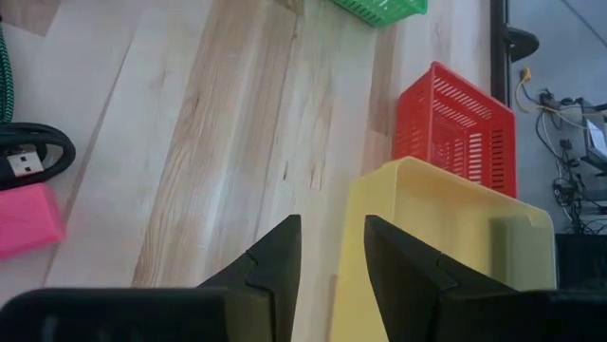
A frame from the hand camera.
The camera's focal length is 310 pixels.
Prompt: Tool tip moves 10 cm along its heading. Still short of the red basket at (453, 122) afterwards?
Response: yes

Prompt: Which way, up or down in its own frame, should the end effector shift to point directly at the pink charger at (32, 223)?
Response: down

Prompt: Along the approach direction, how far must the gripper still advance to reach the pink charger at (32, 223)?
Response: 3.9 cm

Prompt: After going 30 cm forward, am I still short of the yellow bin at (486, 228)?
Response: no

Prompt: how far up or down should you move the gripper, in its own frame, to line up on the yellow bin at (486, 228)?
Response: down: 14.7 cm

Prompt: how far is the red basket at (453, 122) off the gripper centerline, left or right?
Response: right: 17.4 cm

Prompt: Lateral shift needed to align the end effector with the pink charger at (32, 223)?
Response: left: 14.8 cm

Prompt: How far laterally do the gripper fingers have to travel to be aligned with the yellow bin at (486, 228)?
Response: right: 22.0 cm

